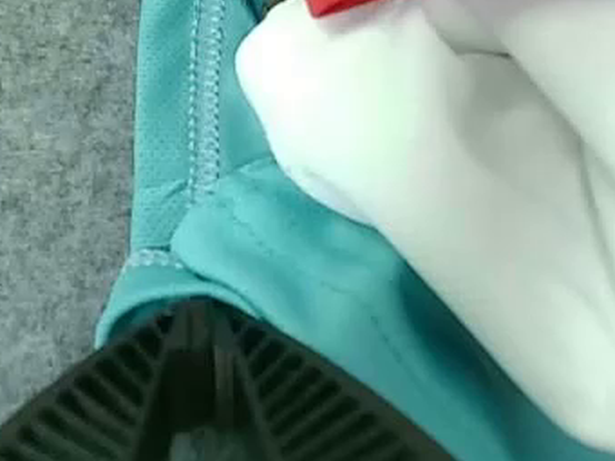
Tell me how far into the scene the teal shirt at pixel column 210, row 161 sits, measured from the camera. roughly 15.2 cm
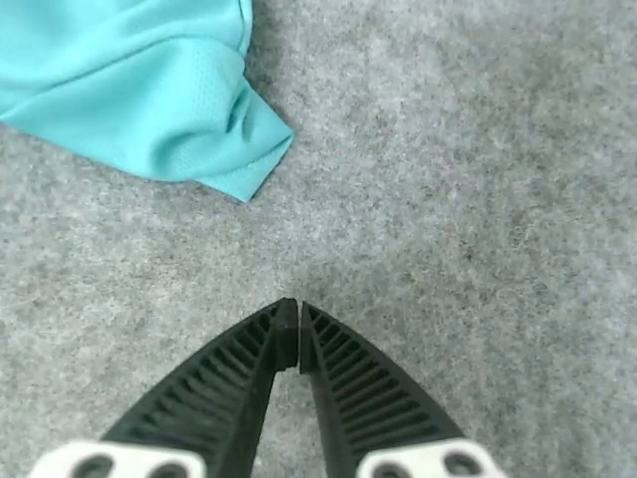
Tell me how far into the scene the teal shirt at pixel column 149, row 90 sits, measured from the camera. roughly 12.4 cm
